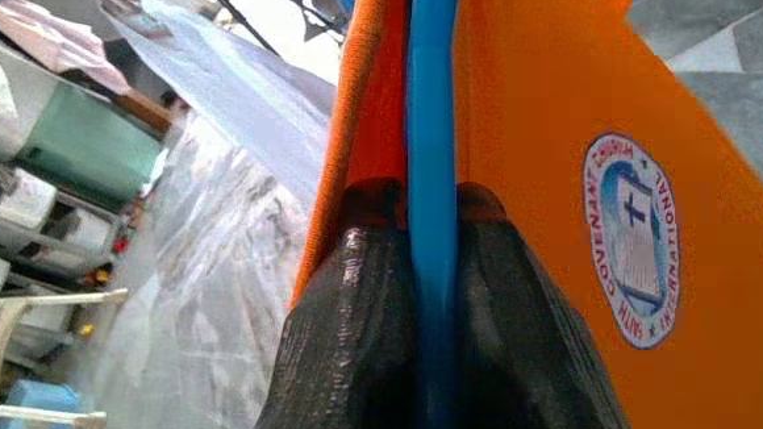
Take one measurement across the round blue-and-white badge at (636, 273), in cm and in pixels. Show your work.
Actual size ≈ 6.7 cm
Edge pixels: (622, 135), (645, 349)
Size in the image = √((645 − 622)² + (349 − 135)²) = 215 px
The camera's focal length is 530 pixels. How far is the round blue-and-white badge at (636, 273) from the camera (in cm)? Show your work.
Distance from the camera = focal length × actual size / size in the image = 530 × 6.7 / 215 = 16.5 cm
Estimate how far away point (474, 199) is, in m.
0.080
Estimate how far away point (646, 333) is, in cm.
15.9
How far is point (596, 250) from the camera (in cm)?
15.7
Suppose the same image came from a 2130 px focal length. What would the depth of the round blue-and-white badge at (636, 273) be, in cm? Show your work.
Distance from the camera = focal length × actual size / size in the image = 2130 × 6.7 / 215 = 66.4 cm
